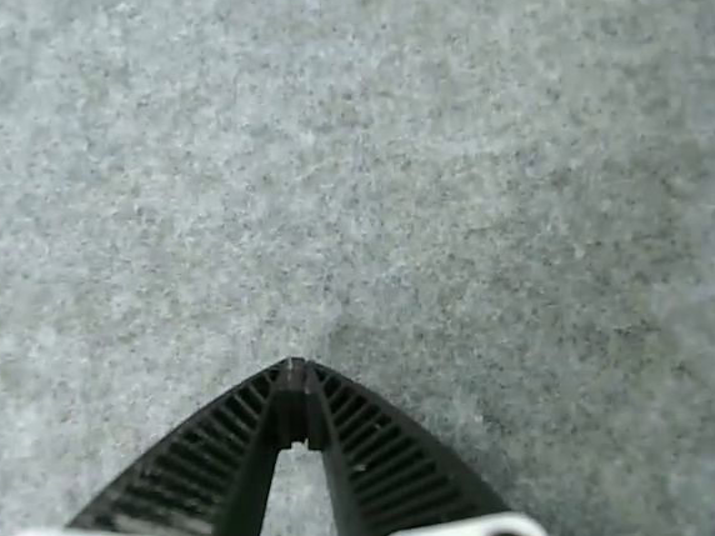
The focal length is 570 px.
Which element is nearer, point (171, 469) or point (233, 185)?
point (171, 469)

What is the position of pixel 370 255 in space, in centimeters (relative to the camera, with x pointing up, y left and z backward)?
(0.3, -0.3, -14.0)

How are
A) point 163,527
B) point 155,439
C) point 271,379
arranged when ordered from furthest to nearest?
point 155,439, point 271,379, point 163,527

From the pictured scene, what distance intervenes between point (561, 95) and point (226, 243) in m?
0.089

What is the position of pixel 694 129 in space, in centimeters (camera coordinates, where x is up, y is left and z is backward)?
(3.2, -7.6, -13.4)

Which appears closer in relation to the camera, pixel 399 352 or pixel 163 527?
pixel 163 527

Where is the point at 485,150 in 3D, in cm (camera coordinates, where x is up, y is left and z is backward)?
(2.8, -3.1, -13.9)

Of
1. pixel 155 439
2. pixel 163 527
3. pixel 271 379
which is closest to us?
pixel 163 527

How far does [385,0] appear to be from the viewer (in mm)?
146

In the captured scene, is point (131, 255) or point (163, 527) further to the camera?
point (131, 255)

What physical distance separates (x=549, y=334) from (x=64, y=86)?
5.65 inches

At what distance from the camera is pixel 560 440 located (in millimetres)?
131

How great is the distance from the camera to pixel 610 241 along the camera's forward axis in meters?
0.134

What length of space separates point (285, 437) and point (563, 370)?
0.064 m

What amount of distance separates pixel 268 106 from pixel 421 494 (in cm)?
10.3

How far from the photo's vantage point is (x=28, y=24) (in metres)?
0.159

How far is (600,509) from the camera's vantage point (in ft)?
0.421

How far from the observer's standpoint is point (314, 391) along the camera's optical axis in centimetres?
11.1

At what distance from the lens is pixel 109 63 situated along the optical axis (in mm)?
154

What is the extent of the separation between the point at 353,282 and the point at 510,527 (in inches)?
2.95

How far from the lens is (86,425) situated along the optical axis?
5.71 inches

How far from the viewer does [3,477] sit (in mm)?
146

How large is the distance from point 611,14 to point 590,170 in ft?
0.125
